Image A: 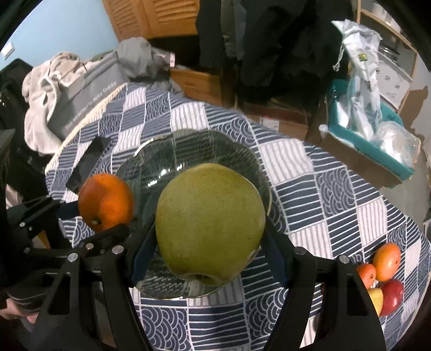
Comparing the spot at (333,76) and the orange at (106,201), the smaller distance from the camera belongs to the orange at (106,201).
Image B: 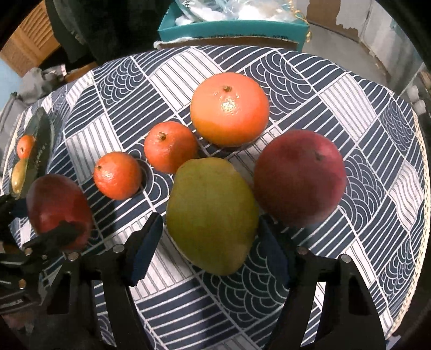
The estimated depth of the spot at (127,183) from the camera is thirteen centimetres.
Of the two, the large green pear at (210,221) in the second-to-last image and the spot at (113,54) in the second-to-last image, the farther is the spot at (113,54) in the second-to-last image.
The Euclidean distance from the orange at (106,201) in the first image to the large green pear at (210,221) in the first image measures eleven centimetres.
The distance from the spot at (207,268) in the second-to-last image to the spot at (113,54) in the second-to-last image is sixty-one centimetres.
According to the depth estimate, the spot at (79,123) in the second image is seventeen centimetres from the camera.
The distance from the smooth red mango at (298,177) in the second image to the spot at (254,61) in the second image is fifteen centimetres.
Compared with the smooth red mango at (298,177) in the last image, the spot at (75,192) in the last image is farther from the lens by two centimetres.
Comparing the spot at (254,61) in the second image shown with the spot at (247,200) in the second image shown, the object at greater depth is the spot at (254,61) in the second image shown.
